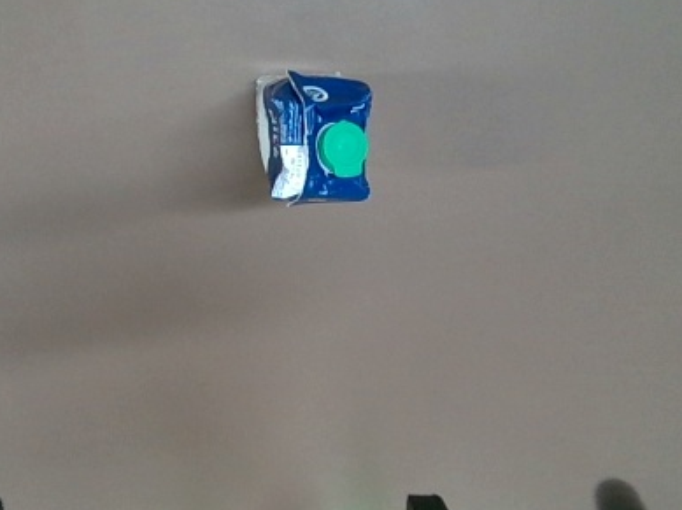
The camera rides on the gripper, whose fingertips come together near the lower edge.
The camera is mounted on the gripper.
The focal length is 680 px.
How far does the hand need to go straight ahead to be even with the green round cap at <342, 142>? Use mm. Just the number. 276
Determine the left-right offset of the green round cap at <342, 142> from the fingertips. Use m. right 0.071
